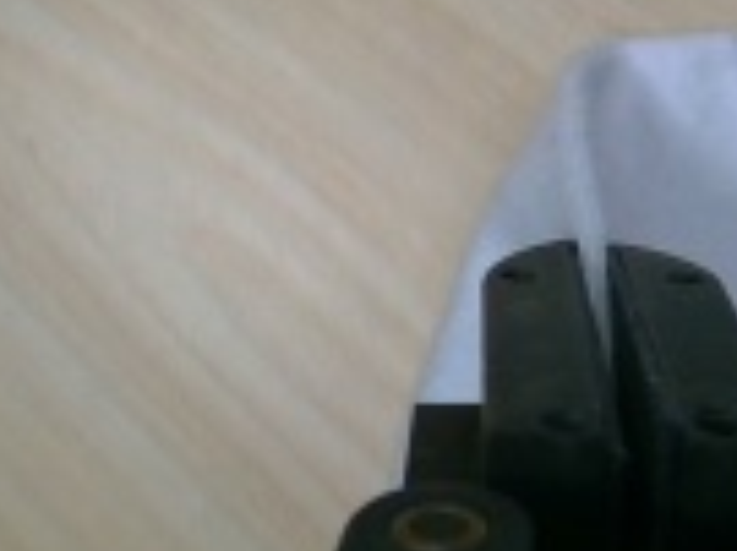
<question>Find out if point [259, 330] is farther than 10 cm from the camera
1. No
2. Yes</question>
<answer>2</answer>
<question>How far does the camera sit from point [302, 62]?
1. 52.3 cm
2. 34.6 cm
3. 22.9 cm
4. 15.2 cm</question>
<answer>4</answer>
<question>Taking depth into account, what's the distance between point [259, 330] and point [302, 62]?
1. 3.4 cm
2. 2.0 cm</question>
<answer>1</answer>
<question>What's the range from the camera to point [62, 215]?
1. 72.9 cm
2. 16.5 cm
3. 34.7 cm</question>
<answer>2</answer>
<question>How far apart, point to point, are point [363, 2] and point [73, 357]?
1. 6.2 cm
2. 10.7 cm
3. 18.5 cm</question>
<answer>1</answer>
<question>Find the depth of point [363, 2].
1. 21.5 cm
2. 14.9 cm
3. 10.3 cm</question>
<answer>2</answer>
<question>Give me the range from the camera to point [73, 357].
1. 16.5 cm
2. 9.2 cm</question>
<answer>1</answer>
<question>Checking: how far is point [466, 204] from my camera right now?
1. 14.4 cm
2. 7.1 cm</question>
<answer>1</answer>
